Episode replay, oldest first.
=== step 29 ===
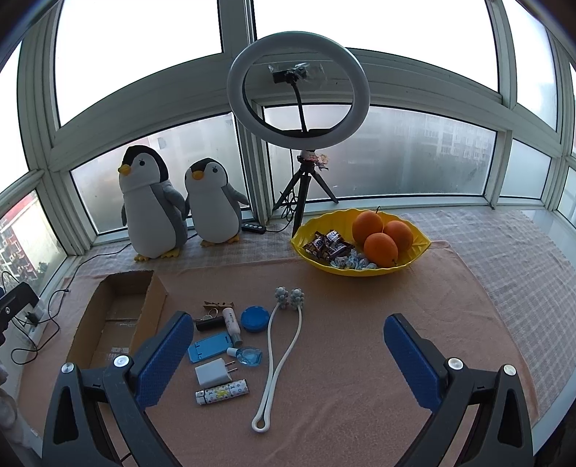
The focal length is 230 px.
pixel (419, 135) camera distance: 55.3 cm
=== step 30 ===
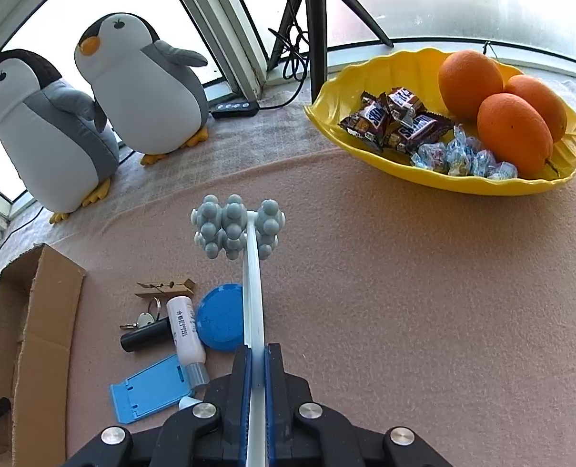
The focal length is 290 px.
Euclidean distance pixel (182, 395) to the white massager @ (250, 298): 11.2 cm
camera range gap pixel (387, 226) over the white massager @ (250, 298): 8.6 cm
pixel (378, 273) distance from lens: 19.8 cm
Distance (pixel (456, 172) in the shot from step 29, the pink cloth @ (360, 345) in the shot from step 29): 70.5 cm
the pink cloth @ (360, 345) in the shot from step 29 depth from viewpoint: 31.1 cm
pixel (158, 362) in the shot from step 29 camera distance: 6.7 cm
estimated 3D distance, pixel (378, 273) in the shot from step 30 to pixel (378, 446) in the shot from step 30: 14.5 cm
